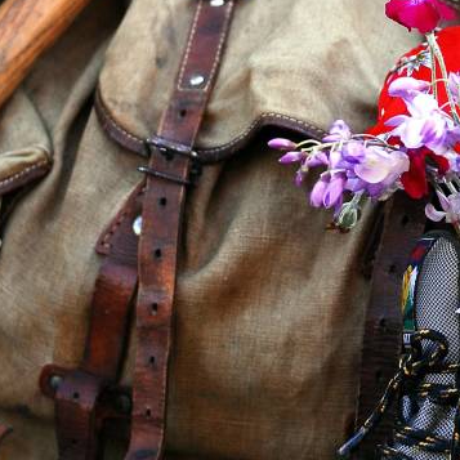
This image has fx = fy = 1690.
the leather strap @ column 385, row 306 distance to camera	0.986 m
